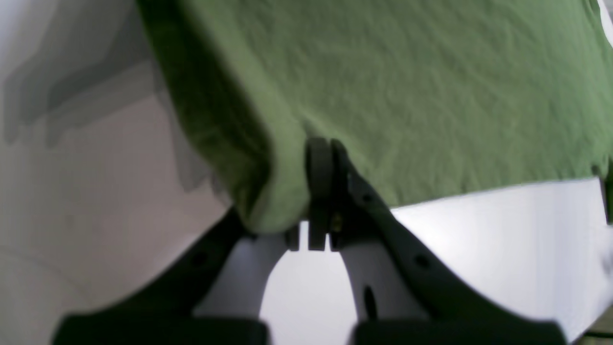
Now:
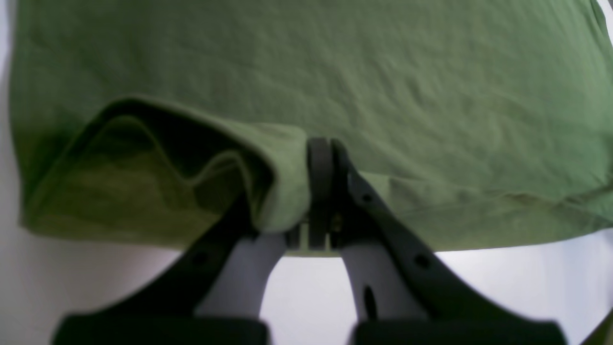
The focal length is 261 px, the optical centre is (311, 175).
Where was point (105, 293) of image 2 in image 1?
[79, 206]
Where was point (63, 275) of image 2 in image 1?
[29, 177]
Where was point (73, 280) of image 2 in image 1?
[41, 185]
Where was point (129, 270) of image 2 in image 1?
[112, 185]
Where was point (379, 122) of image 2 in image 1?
[404, 80]
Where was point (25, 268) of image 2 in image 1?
out of view
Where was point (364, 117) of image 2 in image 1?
[390, 72]
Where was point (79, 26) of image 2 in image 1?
out of view
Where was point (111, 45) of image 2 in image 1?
out of view
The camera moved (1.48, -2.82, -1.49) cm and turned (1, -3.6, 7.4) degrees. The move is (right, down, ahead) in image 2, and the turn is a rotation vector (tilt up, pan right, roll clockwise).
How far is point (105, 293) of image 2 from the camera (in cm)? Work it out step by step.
In image 1: (79, 206)
Lens distortion: small
Corrected for the turn = (79, 206) rotated by (-1, 3.6, -7.4) degrees = (112, 236)
Shift in y = 236 - 293 = -57 px
Pixels from centre = 236 - 175 = 61 px
Depth = (focal length · move down - pixels from centre · move ahead) / shift = (261 · (-2.82) - 61 · (-1.49)) / (-57) = (-736.02 - (-90.89)) / (-57) = -645.13 / (-57) = 11.3 cm
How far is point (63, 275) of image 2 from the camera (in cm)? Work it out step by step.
In image 1: (29, 177)
Lens distortion: too large to triangulate
Depth ≈ 11.0 cm
